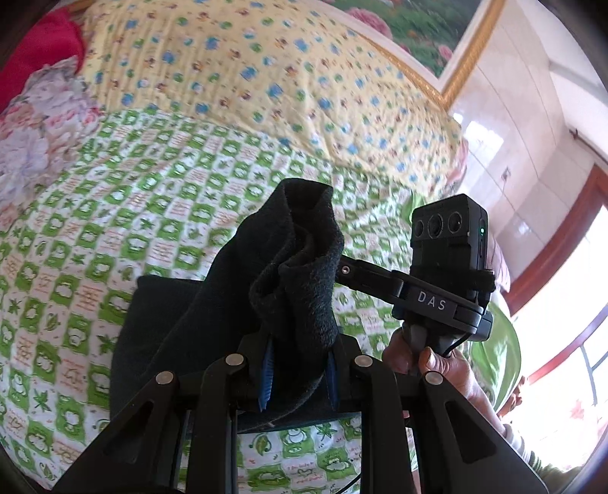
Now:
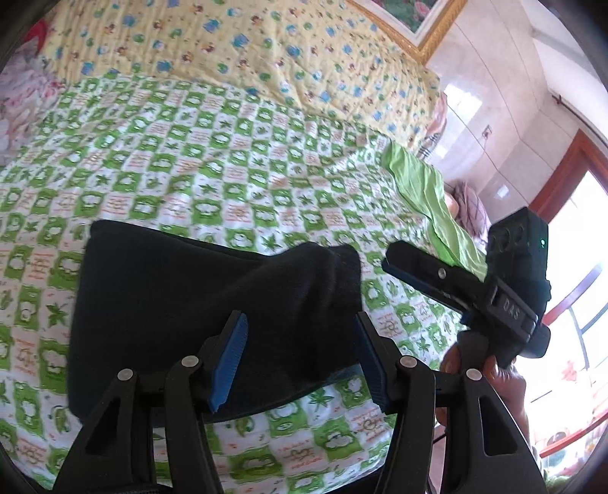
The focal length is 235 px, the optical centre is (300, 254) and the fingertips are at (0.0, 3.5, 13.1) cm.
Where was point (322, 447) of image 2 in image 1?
[323, 468]
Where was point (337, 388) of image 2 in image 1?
[341, 423]
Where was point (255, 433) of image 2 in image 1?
[271, 453]
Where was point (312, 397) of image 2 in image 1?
[320, 429]
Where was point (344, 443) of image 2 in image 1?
[341, 467]
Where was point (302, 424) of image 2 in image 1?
[309, 449]
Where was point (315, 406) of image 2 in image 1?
[321, 436]
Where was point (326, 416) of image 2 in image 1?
[329, 444]
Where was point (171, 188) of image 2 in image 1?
[211, 241]
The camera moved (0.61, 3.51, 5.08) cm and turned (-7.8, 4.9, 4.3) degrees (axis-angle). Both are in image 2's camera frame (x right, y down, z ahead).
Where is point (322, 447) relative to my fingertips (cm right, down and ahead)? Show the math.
Same point in image 1: (323, 468)
Lens distortion: too large to triangulate
Depth ~ 16.1 cm
Right of the camera ~ 2.1 cm
Down from the camera ~ 17.8 cm
From the fingertips = (right, down, depth) - fingertips = (2.1, 17.8, 16.1) - (0.0, 3.5, 13.1) = (2.1, 14.3, 3.0) cm
Between the fingers? no
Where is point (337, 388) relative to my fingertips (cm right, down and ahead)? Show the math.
Same point in image 1: (341, 423)
Lens distortion: too large to triangulate
Depth ~ 20.9 cm
Right of the camera ~ 3.8 cm
Down from the camera ~ 13.7 cm
From the fingertips = (right, down, depth) - fingertips = (3.8, 13.7, 20.9) - (0.0, 3.5, 13.1) = (3.8, 10.2, 7.8) cm
Between the fingers? no
